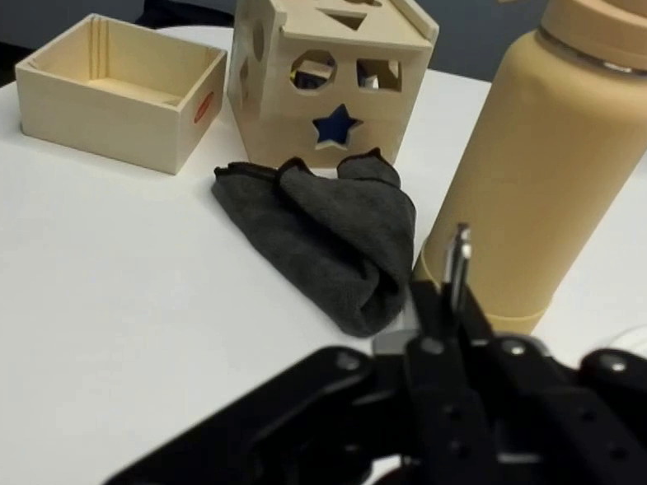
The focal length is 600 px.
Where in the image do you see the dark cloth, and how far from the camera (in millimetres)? (345, 243), 436 mm
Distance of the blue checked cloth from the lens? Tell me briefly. I don't see a blue checked cloth.
